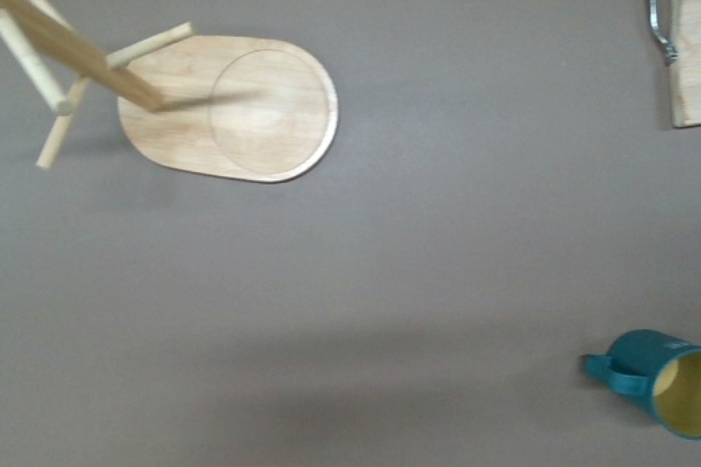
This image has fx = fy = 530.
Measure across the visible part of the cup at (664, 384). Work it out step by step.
True size ≈ 6.8 cm
Opposite edges: (647, 410), (692, 344)
Size in the image = √((692 - 647)² + (410 - 344)²) = 80 px
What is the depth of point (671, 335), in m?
0.54
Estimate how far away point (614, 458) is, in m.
0.56
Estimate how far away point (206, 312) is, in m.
0.56
